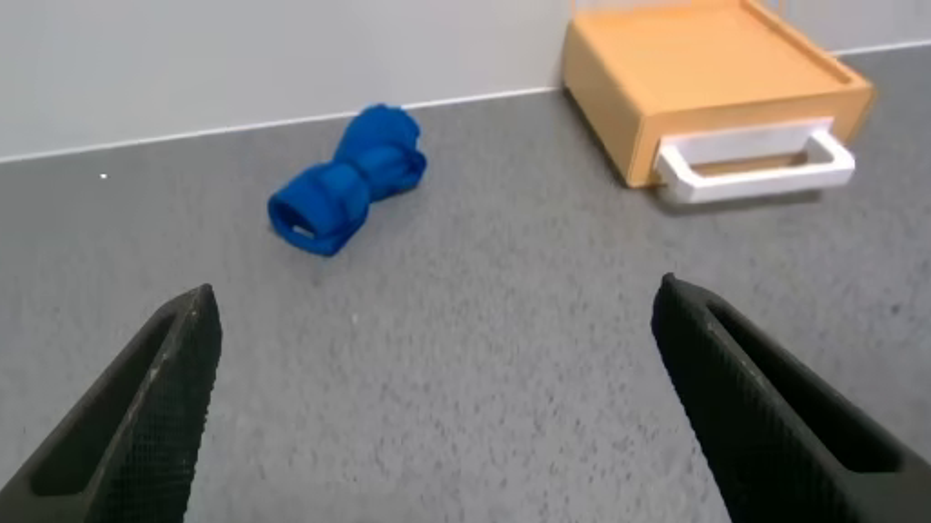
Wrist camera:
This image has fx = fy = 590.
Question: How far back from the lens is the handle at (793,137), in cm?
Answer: 50.6 centimeters.

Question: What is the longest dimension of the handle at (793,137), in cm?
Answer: I'd put the handle at (793,137) at 15.2 centimeters.

